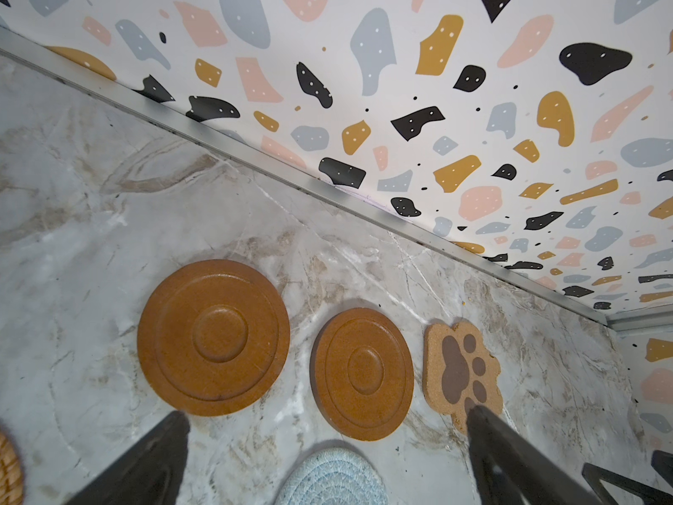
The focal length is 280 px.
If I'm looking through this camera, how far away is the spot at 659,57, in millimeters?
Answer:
221
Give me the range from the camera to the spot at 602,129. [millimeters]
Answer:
271
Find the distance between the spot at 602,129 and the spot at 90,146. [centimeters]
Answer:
43.9
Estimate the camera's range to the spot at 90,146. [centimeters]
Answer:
22.0
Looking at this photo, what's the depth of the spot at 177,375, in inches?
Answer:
7.4
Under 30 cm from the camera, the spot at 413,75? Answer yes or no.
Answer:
Yes
